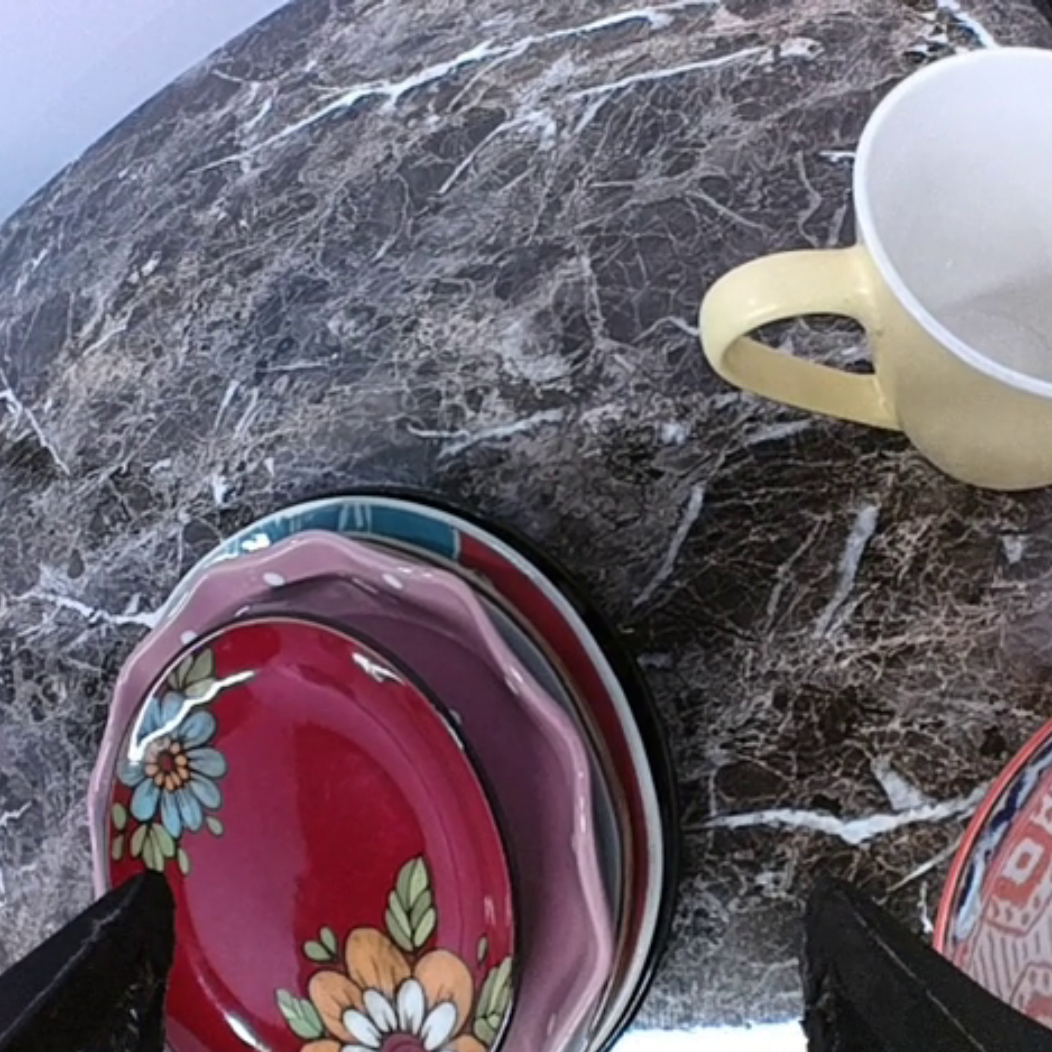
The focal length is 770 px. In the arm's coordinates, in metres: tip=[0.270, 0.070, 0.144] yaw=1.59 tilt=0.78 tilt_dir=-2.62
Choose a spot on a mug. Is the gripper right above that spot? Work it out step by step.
Mug: pixel (1032, 270)
Spot straight below the gripper: (663, 823)
Gap right in the image ~ 0.117 m
Gap up in the image ~ 0.138 m
Image right, in the arm's axes = (cos(yaw), sin(yaw)) = (cos(1.59), sin(1.59)) = (-0.019, 1.000)
Image up, in the arm's axes = (-sin(yaw), cos(yaw)) = (-1.000, -0.019)
Move = gap right * image right + gap up * image up = 0.117 * (-0.019, 1.000) + 0.138 * (-1.000, -0.019) = (-0.140, 0.114) m
Target = tip + move = (0.270, 0.070) + (-0.140, 0.114) = (0.130, 0.184) m
Length of the move = sqrt((-0.140)**2 + 0.114**2) = 0.181 m
Lined up (within 0.02 m)? 0.181 >= 0.02, so no
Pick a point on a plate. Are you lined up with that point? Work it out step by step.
Plate: pixel (306, 797)
Spot straight below the gripper: (663, 823)
Gap right in the image ~ -0.097 m
Gap up in the image ~ 0.005 m
Image right, in the arm's axes = (cos(yaw), sin(yaw)) = (cos(1.59), sin(1.59)) = (-0.019, 1.000)
Image up, in the arm's axes = (-sin(yaw), cos(yaw)) = (-1.000, -0.019)
Move = gap right * image right + gap up * image up = -0.097 * (-0.019, 1.000) + 0.005 * (-1.000, -0.019) = (-0.003, -0.097) m
Target = tip + move = (0.270, 0.070) + (-0.003, -0.097) = (0.267, -0.027) m
Length of the move = sqrt((-0.003)**2 + (-0.097)**2) = 0.097 m
Lined up (within 0.02 m)? 0.097 >= 0.02, so no
